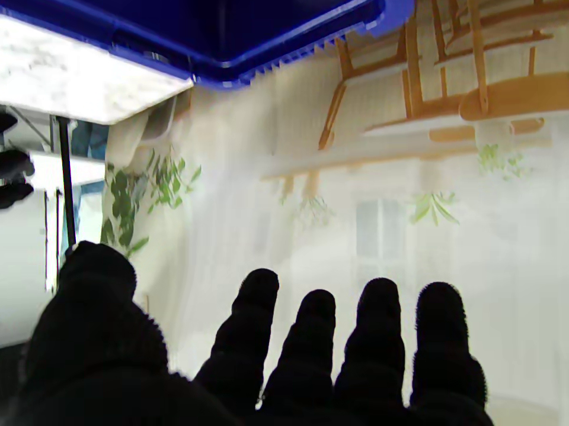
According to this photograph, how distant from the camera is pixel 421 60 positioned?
1.819 feet

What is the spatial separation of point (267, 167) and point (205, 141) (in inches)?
6.54

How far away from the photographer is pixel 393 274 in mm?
527

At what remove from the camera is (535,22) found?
47.5cm

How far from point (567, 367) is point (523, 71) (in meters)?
0.415

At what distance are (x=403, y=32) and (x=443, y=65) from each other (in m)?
0.107

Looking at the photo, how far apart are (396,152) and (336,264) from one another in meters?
0.215

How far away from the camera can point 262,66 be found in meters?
0.289

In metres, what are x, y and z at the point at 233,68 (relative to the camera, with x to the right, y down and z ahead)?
(-0.048, -0.136, 0.311)

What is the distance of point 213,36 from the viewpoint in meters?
0.303

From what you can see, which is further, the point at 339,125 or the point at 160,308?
the point at 160,308

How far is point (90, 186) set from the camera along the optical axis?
2.465 m

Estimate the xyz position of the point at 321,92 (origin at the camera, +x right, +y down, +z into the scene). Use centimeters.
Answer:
(7.6, -24.9, 67.7)

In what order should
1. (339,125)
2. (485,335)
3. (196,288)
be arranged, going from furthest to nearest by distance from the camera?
(196,288) > (339,125) > (485,335)

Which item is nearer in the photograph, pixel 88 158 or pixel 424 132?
pixel 424 132

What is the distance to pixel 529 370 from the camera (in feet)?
1.404

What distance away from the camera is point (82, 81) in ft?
2.135

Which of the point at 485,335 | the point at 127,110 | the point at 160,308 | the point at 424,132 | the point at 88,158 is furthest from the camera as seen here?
the point at 88,158

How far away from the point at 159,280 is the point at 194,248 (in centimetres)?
12.8

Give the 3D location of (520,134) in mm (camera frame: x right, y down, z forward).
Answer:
(337, -112, 464)

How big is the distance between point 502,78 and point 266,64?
0.400 m

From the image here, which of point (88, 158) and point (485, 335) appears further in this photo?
point (88, 158)

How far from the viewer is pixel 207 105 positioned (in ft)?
2.475
